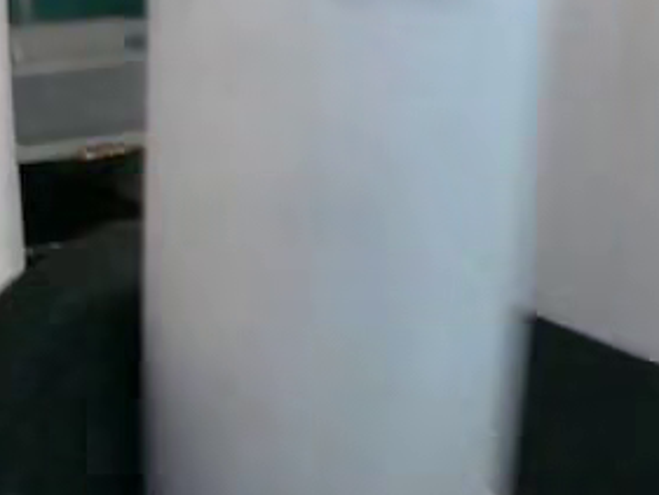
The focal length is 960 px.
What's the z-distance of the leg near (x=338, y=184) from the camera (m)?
0.068m
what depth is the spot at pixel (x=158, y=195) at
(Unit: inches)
3.0in
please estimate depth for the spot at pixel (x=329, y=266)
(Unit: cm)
6.9cm
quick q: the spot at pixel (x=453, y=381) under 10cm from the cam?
yes
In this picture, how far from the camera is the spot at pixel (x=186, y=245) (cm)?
7.4cm
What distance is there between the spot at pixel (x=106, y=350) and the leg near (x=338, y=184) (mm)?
22mm
